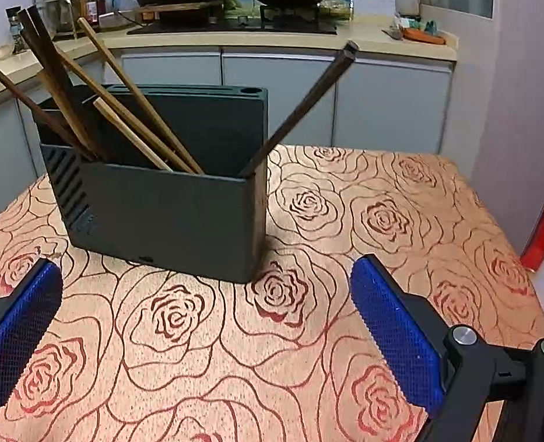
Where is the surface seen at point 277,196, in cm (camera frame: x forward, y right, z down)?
(45.3, 0.7, -3.0)

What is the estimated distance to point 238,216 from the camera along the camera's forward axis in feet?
0.933

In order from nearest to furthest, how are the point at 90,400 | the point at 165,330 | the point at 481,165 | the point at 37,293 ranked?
the point at 37,293 → the point at 90,400 → the point at 165,330 → the point at 481,165

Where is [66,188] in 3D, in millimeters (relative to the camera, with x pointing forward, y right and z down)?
(304, -196, -27)

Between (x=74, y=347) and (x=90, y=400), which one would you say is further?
(x=74, y=347)

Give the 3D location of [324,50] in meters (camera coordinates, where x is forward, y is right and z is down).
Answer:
(0.983, 0.173, -0.498)

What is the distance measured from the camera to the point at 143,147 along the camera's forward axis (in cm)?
25.9

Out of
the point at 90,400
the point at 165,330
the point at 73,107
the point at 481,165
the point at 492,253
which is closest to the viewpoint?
the point at 90,400

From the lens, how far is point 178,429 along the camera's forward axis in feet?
0.700

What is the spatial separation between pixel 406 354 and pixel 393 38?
1182 mm

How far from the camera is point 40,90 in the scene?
0.793 metres

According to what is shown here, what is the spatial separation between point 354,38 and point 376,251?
0.840 meters

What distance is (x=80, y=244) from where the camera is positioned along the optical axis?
13.76 inches

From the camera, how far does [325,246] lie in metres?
0.379

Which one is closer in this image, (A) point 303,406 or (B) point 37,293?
(B) point 37,293

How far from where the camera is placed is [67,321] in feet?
0.899

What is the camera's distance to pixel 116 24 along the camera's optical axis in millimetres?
1215

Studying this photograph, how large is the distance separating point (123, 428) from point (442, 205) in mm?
431

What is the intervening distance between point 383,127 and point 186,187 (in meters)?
0.968

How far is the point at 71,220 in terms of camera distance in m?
0.330

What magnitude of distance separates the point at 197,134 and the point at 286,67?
0.836 m

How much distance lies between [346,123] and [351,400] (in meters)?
0.988

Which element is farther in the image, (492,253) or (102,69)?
(102,69)
